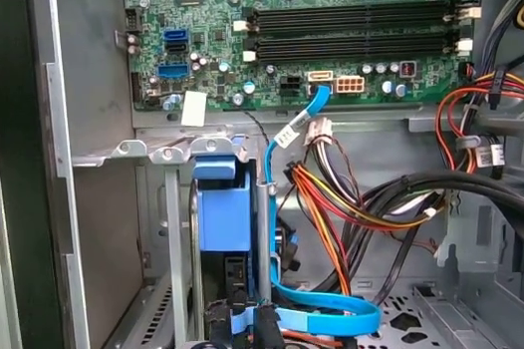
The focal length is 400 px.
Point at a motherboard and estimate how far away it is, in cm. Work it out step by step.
Pixel: (249, 16)
Endpoints: (127, 18), (475, 18)
Apparent size = 475 − 127 = 348 px
Actual size ≈ 24.0 cm
Distance = focal length × actual size ÷ apparent size = 400 × 24.0 ÷ 348 = 27.6 cm
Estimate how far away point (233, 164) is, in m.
0.158
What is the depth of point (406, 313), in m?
0.288
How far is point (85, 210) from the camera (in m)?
0.228
